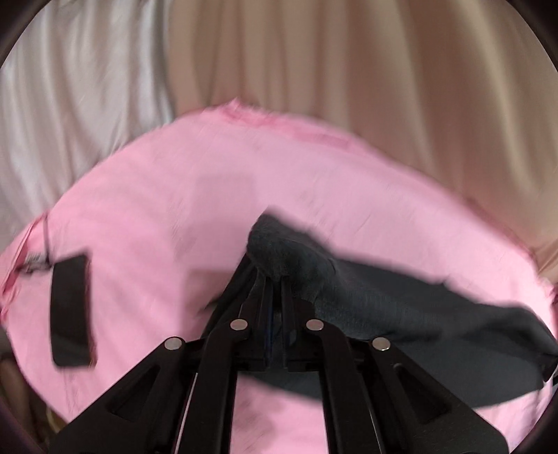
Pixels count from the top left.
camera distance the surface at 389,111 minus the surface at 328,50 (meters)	0.047
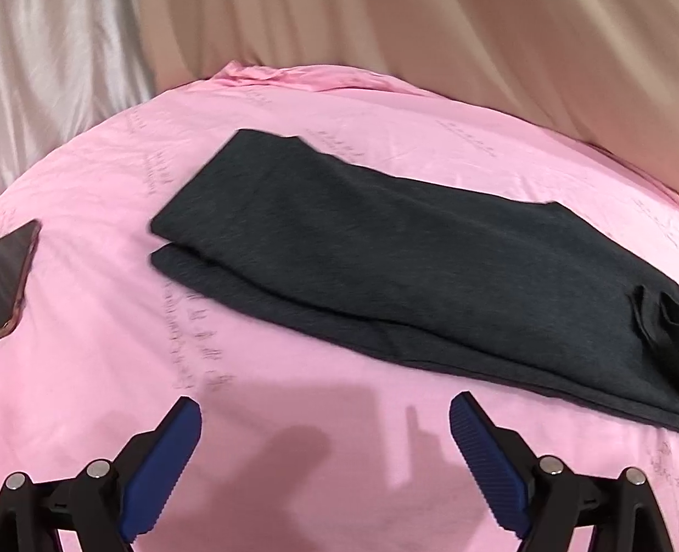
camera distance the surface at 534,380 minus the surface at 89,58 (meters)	-0.200
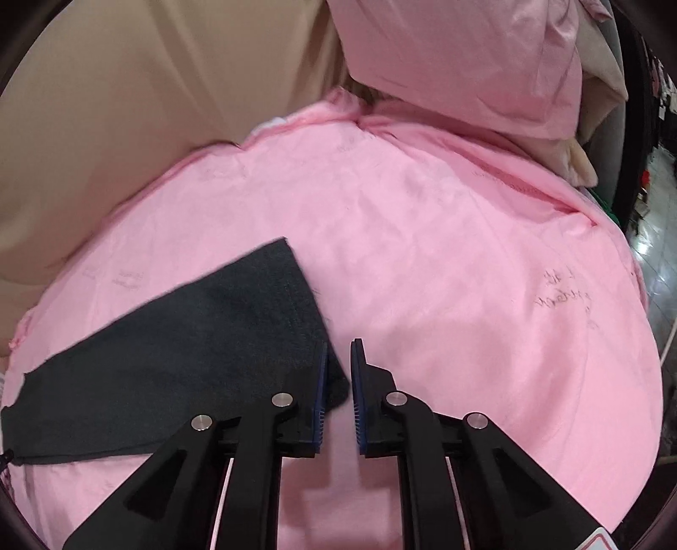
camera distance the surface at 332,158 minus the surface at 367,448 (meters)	0.211
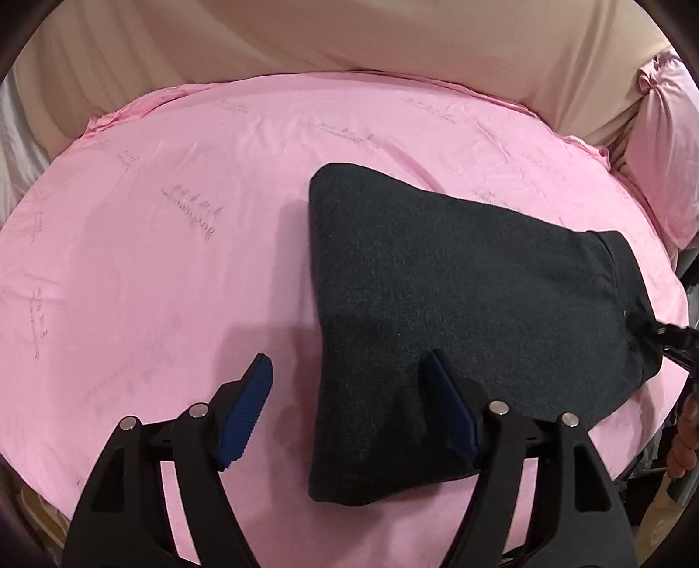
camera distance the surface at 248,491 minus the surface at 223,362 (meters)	-0.040
